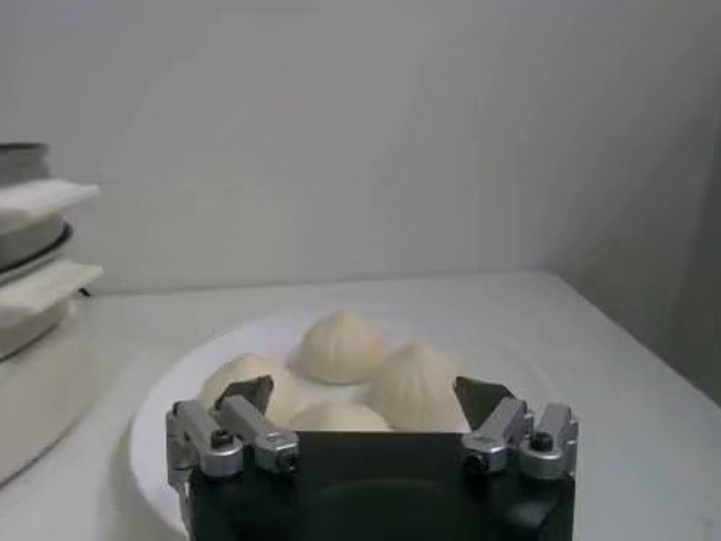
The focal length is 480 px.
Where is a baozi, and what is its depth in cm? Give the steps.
Location: (340, 346)
Endpoints: (320, 383), (364, 319)
Size in the image = √((364 - 320)² + (383 - 319)²) = 78 px
True size ≈ 6.9 cm
Distance from the camera = focal length · true size / size in the image = 480 · 6.9 / 78 = 42.5 cm
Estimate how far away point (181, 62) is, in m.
0.53
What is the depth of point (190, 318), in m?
0.56
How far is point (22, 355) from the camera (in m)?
0.32
